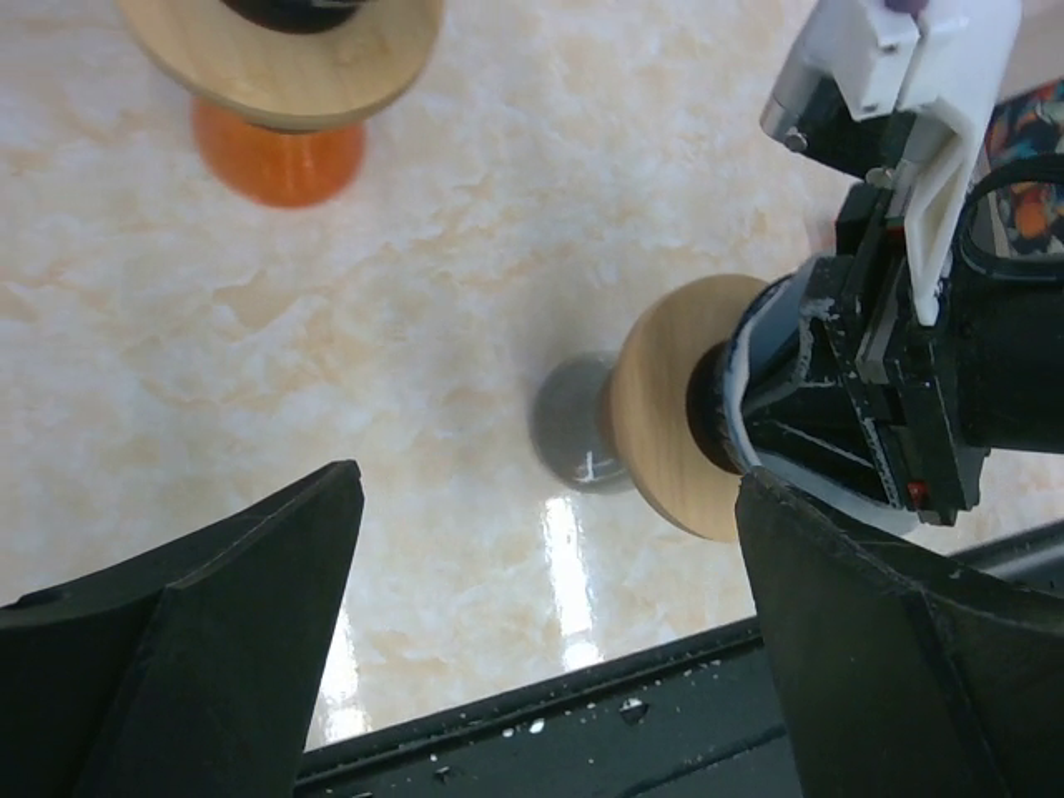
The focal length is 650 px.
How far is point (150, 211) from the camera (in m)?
0.337
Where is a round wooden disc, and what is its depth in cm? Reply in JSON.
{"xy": [286, 82], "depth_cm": 23.0}
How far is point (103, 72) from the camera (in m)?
0.335
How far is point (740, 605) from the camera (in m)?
0.445
